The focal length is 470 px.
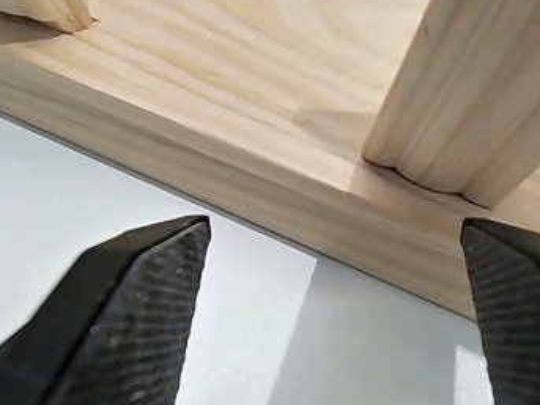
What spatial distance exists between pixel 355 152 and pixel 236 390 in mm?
70

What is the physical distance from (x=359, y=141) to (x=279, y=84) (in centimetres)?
3.0

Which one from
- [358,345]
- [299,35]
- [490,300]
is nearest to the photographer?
[490,300]

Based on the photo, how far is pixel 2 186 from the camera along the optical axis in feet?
0.525

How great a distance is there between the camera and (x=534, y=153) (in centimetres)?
10.1

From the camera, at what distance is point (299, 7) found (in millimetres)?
182

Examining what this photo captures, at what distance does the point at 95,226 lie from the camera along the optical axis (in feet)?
0.493

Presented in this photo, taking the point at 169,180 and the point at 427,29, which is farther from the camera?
the point at 169,180

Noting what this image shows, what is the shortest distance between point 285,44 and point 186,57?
3.2cm

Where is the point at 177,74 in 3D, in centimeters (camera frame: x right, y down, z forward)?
(-2.8, -4.0, 15.8)

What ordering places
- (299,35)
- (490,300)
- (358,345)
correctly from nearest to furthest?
(490,300) → (358,345) → (299,35)

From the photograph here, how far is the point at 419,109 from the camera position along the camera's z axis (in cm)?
10.4

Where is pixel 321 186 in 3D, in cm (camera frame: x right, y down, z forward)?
(1.4, -0.4, 12.6)

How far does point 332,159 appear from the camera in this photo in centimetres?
13.1

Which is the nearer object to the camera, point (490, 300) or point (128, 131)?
point (490, 300)

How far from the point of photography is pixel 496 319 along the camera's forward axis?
77 millimetres

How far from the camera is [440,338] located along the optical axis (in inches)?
4.93

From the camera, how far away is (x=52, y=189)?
0.160m

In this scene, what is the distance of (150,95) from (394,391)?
10.8 centimetres

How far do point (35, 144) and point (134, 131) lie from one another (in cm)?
4.3

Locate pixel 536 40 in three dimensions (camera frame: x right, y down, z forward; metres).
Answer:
(0.050, -0.031, 0.085)

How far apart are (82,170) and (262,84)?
66mm

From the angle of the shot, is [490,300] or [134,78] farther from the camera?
[134,78]
